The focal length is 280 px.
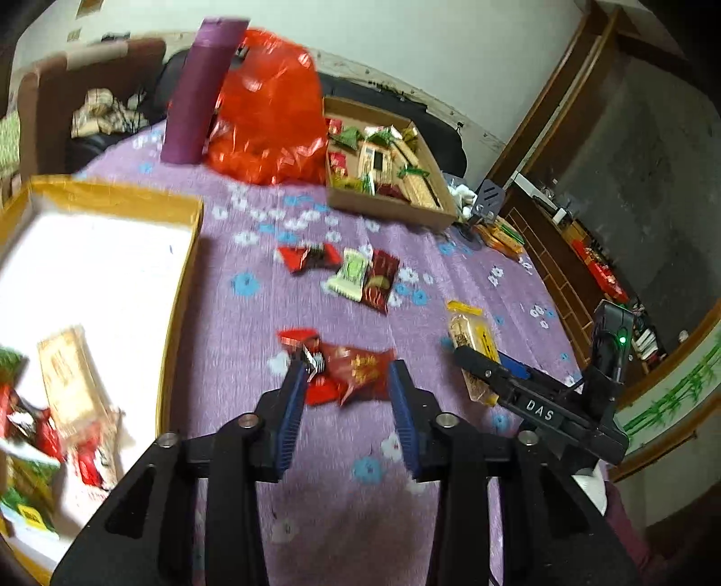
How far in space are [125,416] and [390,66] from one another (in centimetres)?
179.4

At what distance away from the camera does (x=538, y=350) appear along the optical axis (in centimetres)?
35.1

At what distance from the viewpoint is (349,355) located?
195mm

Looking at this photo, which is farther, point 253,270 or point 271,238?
point 271,238

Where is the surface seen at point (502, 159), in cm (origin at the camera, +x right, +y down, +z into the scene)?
(94.9, -83.5, 136.3)

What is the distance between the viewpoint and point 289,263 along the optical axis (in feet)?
0.849

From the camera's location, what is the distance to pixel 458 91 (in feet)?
4.169

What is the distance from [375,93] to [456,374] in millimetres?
1533

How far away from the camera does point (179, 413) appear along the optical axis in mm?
142

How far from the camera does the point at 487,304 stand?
37.4cm

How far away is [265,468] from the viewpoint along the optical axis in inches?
2.38

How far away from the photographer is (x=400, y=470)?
0.175m

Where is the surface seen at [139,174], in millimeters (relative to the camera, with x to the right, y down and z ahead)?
(-263, -154, 255)

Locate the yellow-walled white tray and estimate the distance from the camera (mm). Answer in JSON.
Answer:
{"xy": [179, 280], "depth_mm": 158}

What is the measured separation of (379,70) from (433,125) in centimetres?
45.8

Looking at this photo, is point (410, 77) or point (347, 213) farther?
point (410, 77)

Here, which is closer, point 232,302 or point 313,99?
point 232,302

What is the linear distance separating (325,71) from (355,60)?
0.184 m

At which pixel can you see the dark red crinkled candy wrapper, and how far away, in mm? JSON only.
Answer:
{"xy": [356, 368], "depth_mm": 190}
